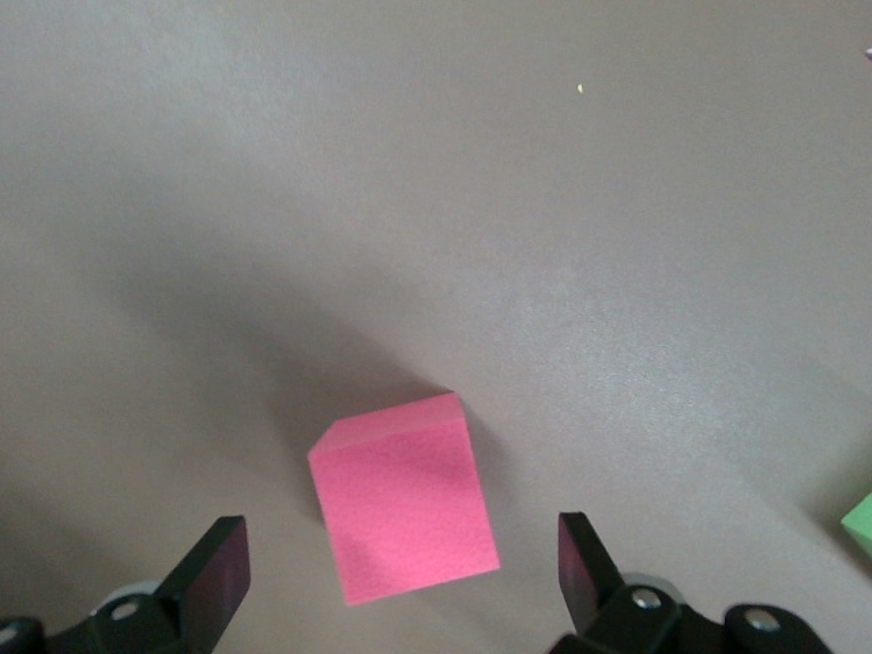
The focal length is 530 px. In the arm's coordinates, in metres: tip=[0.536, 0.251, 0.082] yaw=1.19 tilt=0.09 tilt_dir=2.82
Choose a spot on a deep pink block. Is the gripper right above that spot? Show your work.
Deep pink block: at (395, 476)
Spot straight below the gripper: (409, 491)
Error right in the picture ≈ -0.005 m
Error up in the picture ≈ 0.005 m
Picture right, in the arm's axes = (cos(yaw), sin(yaw)) = (cos(1.19), sin(1.19)) = (0.372, 0.928)
Picture up, in the arm's axes = (-sin(yaw), cos(yaw)) = (-0.928, 0.372)
Move = error right × picture right + error up × picture up = -0.005 × (0.372, 0.928) + 0.005 × (-0.928, 0.372) = (-0.007, -0.003) m
Target = tip + move = (0.536, 0.251) + (-0.007, -0.003) = (0.529, 0.248) m
Distance to move = √((-0.007)² + (-0.003)²) = 0.008 m
Lined up (within 0.02 m)? 0.008 < 0.02, so yes
